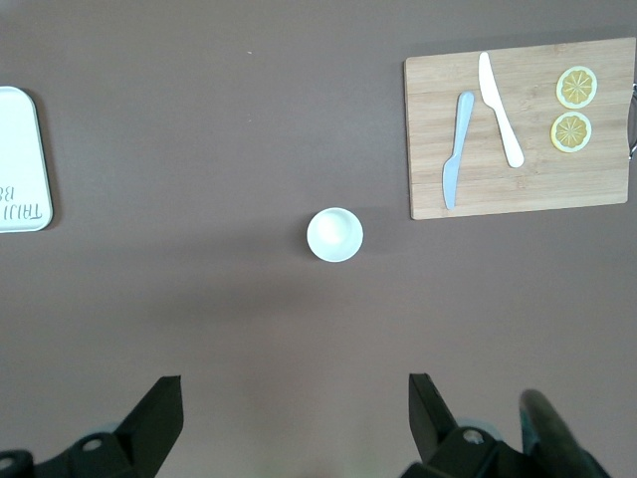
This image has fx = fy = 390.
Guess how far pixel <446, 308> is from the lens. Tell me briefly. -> From the lens, pixel <446, 308> is about 63.1 centimetres away.
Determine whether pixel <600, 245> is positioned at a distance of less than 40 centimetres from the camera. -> no
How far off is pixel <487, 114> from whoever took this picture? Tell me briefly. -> From the lens, pixel <487, 114> is about 57.1 centimetres away.
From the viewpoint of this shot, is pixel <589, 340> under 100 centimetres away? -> yes
